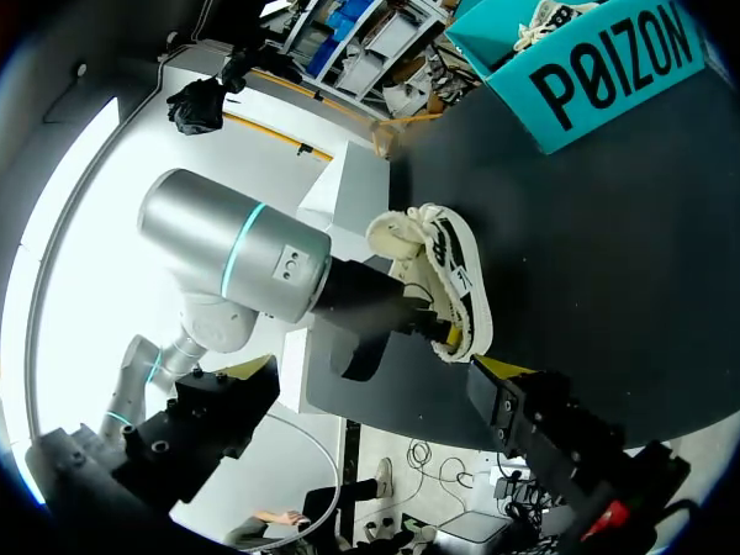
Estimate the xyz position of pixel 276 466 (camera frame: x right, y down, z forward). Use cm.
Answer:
(-61.8, 125.2, 129.8)

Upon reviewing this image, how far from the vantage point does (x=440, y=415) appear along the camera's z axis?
0.328 m

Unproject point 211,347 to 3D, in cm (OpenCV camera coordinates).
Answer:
(-18.8, 8.4, 26.1)

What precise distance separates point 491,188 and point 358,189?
321mm

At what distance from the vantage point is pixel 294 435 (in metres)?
1.437

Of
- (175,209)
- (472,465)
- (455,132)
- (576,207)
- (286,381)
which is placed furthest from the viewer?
(286,381)

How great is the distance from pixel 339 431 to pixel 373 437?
0.258 meters

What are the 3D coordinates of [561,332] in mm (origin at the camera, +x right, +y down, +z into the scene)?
(208, 62, 223)

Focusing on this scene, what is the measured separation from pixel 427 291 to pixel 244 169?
74.77 inches

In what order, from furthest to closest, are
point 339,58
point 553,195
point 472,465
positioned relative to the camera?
1. point 339,58
2. point 472,465
3. point 553,195

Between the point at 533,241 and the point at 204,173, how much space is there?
6.665 feet

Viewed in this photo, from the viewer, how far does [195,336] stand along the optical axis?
0.826ft

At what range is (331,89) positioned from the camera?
1.922 metres

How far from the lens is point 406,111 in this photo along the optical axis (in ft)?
7.165

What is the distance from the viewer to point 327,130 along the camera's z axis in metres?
2.059

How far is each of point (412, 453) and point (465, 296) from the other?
1.338m

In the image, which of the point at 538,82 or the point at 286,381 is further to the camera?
the point at 286,381

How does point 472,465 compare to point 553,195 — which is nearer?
point 553,195

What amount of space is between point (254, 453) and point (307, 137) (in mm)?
2567

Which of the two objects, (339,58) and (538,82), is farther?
(339,58)

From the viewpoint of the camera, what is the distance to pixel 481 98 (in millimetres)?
424

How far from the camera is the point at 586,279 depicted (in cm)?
21.0

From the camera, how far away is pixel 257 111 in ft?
5.906
